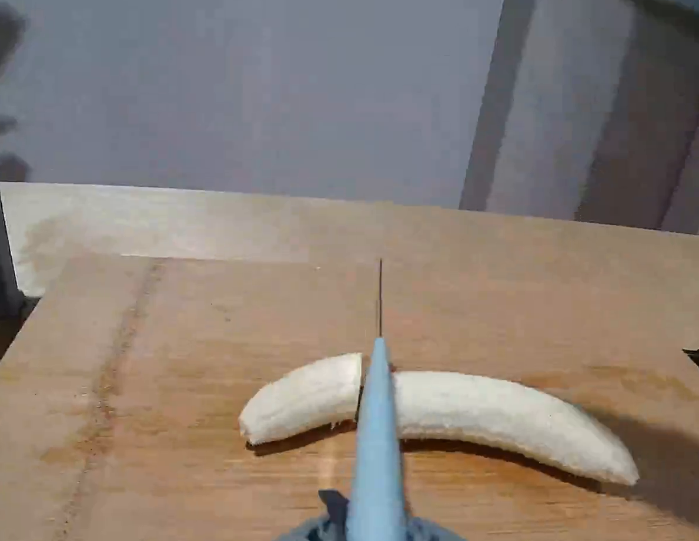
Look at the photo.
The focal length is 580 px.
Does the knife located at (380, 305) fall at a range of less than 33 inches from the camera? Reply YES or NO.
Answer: YES
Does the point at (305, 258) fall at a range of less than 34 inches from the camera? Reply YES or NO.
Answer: YES
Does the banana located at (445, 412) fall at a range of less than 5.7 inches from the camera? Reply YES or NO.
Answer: NO
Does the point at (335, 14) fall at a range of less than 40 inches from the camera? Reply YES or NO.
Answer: NO
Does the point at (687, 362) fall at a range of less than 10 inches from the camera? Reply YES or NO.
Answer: NO
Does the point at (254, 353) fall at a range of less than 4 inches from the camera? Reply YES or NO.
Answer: NO
